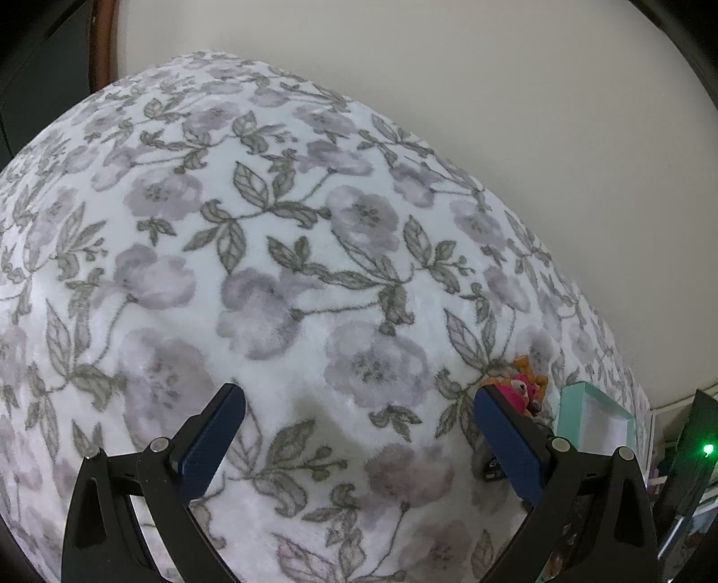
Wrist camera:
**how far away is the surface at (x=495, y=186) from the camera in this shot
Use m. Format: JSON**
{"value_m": 0.318}

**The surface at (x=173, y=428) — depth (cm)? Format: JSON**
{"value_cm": 11.5}

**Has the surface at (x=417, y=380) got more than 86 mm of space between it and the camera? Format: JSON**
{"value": true}

